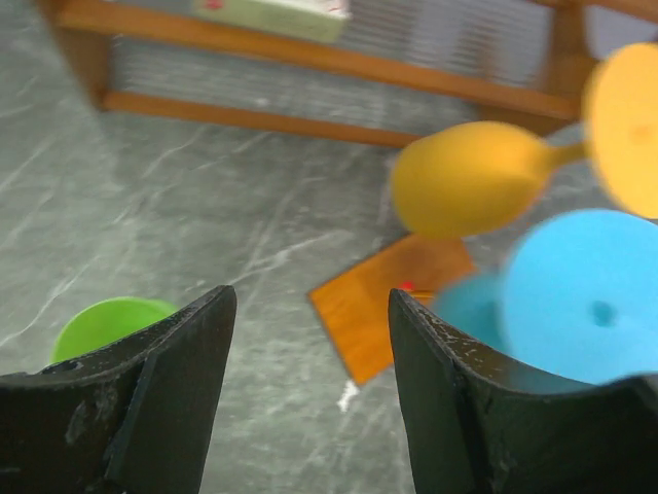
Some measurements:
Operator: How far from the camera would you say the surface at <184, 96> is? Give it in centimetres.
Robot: I'd say 45.1 cm.
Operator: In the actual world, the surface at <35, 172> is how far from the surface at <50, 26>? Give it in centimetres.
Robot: About 17.4 cm, straight-line.
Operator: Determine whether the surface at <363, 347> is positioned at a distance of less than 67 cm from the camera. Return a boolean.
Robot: true
